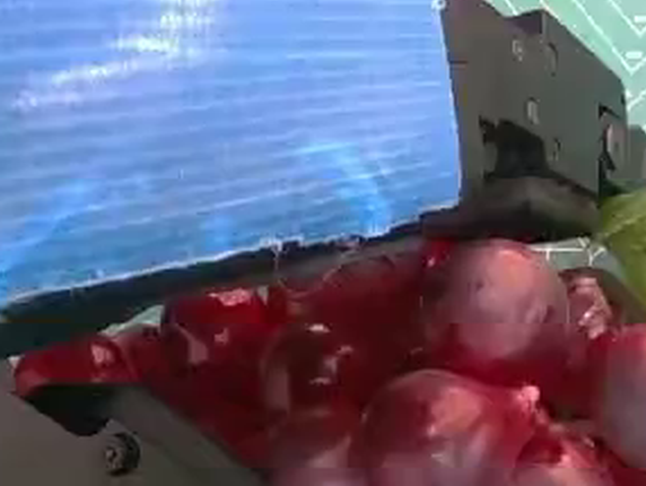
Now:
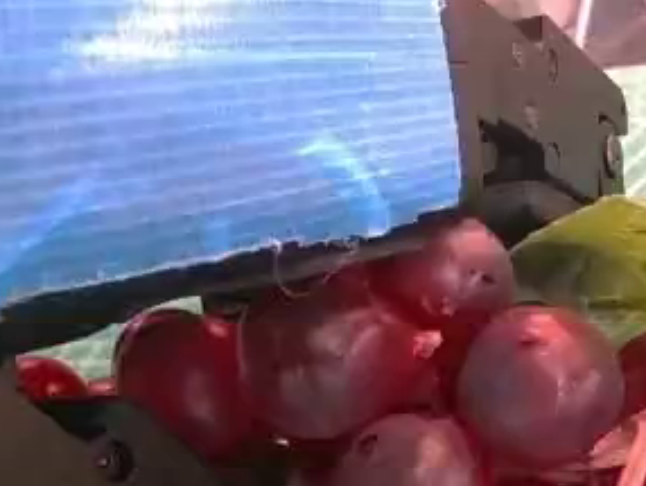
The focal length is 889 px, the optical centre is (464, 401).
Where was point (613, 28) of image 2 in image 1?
out of view
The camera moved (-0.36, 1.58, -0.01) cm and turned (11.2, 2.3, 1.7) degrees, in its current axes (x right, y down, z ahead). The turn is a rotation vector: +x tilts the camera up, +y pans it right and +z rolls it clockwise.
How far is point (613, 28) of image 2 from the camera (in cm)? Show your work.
Match in image 1: out of view, so can't triangulate
Depth: about 139.3 cm
